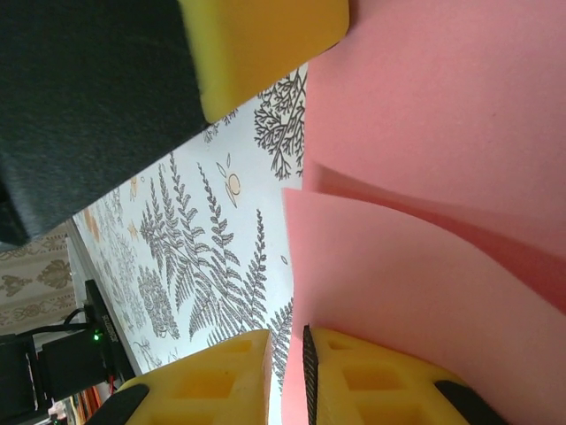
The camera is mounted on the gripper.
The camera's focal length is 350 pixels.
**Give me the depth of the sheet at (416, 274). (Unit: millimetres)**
70 mm from the camera.

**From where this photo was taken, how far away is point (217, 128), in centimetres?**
Close to 12.4 cm.

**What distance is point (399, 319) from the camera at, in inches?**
Around 2.9 in.

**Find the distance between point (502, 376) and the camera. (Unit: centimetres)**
Approximately 6.0 cm.

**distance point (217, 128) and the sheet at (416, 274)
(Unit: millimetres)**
86 mm or so.

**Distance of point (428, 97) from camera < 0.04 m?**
No

